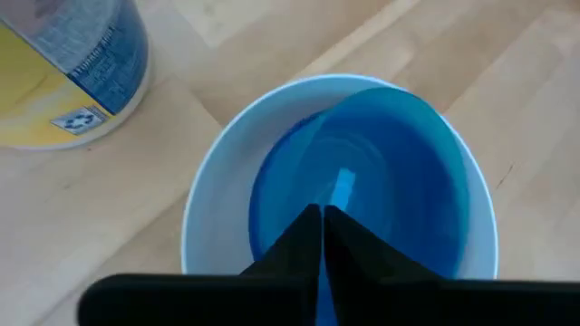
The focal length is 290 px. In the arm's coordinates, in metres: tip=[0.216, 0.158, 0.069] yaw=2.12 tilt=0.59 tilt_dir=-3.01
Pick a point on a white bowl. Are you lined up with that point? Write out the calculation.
White bowl: at (216, 253)
Spot straight below the gripper: (276, 219)
Error right in the image ≈ -0.036 m
Error up in the image ≈ -0.017 m
Image right, in the arm's axes = (cos(yaw), sin(yaw)) = (cos(2.12), sin(2.12)) = (-0.522, 0.853)
Image up, in the arm's axes = (-sin(yaw), cos(yaw)) = (-0.853, -0.522)
Move = error right × image right + error up × image up = -0.036 × (-0.522, 0.853) + (-0.017) × (-0.853, -0.522) = (0.033, -0.022) m
Goal = tip + move = (0.216, 0.158) + (0.033, -0.022) = (0.249, 0.136) m
Length of the move = √(0.033² + (-0.022)²) = 0.040 m
Lined up (within 0.02 m)? 0.040 ≥ 0.02, so no
